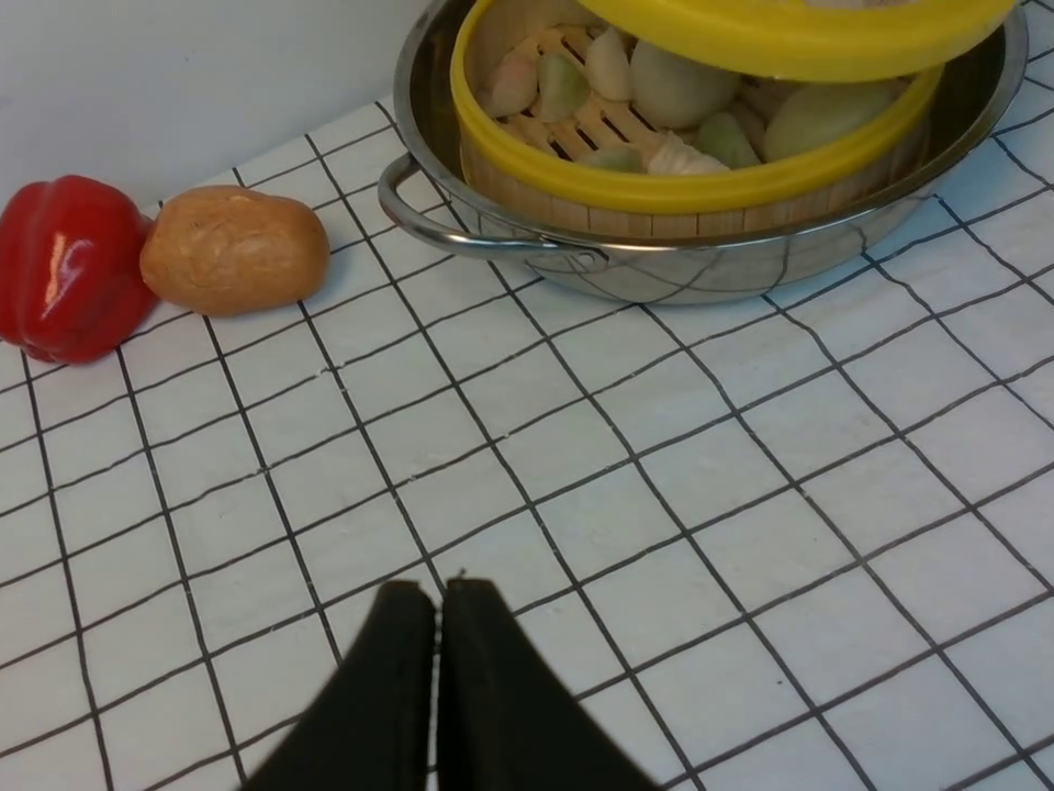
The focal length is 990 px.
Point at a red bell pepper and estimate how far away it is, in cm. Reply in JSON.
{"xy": [70, 300], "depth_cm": 47.2}
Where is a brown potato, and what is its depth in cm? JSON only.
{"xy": [236, 254], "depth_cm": 46.3}
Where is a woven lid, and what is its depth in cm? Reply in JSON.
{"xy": [787, 40], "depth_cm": 34.9}
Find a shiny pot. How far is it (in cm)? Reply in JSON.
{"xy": [719, 267], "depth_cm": 40.6}
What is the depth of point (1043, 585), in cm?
34.8
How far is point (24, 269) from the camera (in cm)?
47.3
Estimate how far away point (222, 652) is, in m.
0.390
